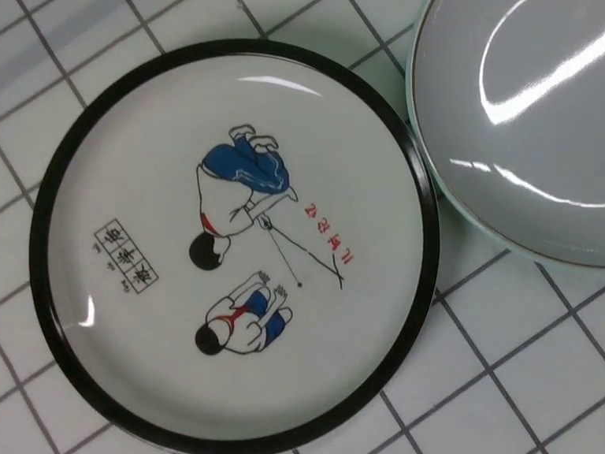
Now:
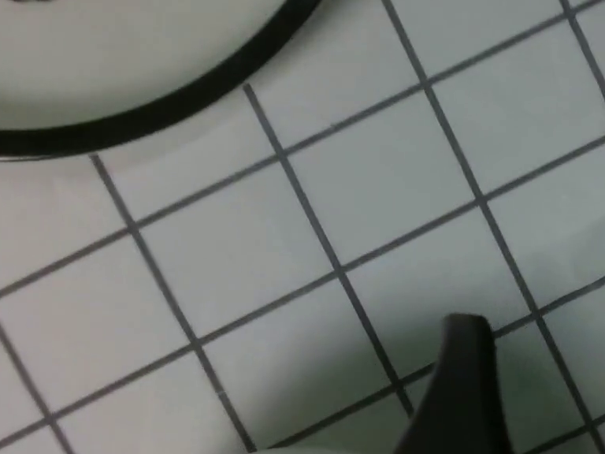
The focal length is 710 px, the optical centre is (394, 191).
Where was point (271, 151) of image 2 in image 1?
[398, 429]
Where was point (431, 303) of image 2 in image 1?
out of view
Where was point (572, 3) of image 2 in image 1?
[572, 305]
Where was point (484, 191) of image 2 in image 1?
[539, 436]
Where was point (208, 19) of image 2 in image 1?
[352, 351]
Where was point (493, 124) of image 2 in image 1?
[537, 389]
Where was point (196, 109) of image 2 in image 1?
[354, 411]
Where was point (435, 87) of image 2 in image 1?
[495, 371]
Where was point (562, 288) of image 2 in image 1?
out of view
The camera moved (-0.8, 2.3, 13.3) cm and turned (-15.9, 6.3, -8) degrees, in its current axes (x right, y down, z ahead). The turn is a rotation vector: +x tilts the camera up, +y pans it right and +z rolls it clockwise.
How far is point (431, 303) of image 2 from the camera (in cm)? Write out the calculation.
Match in image 1: out of view, so can't triangulate
Depth by eye ≈ 21.6 cm
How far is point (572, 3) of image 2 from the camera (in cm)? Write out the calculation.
Match in image 1: (572, 305)
Lens distortion: small
With the camera's turn undone = (572, 305) rotated by (15.9, -6.3, 8) degrees = (486, 124)
Shift in y = 124 - 3 = 121 px
Pixels from centre = 124 - 191 = -67 px
Depth = (focal length × move down - pixels from centre × move ahead) / shift = (710 × 2.3 - (-67) × 13.3) / 121 = (1633 - (-891.1)) / 121 = 2524.1 / 121 = 20.9 cm
